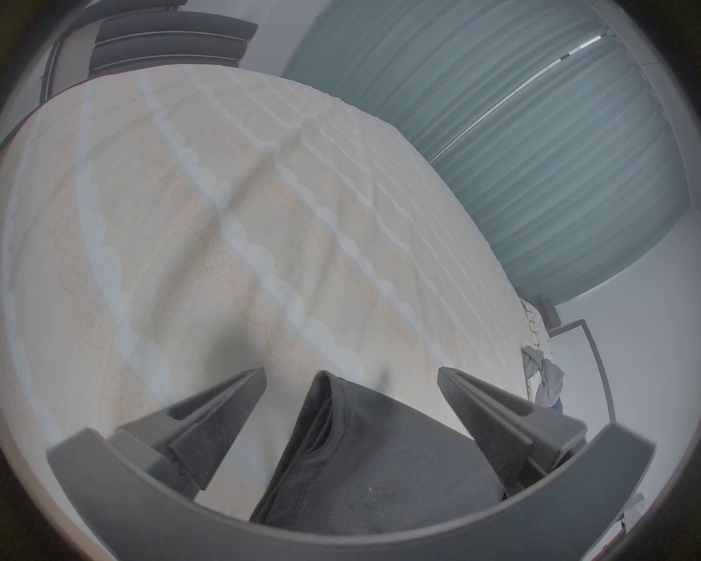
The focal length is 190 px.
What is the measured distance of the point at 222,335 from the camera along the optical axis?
0.260 feet

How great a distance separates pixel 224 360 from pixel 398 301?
0.473ft

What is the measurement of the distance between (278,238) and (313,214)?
4.4 cm

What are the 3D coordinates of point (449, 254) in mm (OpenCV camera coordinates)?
(189, -49, 329)

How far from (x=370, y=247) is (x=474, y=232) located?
778 millimetres

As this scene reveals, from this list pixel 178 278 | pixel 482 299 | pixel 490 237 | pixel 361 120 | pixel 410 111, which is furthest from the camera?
pixel 490 237

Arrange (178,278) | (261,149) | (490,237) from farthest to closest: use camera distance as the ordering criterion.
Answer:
(490,237)
(261,149)
(178,278)

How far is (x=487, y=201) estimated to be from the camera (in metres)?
1.171

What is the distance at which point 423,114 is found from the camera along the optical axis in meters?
1.065

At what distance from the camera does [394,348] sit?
0.471 feet

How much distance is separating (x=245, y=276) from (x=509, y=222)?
1741 mm

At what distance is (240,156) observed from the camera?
0.130 m

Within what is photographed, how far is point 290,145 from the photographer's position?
0.180 metres

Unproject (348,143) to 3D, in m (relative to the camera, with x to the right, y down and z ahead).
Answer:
(-0.002, -0.242, 0.289)

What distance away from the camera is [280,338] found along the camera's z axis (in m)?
0.097

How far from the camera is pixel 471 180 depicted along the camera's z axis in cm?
115.5

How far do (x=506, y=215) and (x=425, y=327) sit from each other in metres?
1.583

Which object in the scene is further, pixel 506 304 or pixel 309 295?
pixel 506 304

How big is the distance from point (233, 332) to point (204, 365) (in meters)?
0.021

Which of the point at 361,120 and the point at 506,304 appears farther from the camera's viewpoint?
the point at 506,304

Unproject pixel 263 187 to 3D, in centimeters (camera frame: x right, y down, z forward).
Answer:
(-6.8, -7.4, 13.3)

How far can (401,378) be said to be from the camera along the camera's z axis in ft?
0.441

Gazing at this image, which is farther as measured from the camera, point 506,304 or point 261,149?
point 506,304
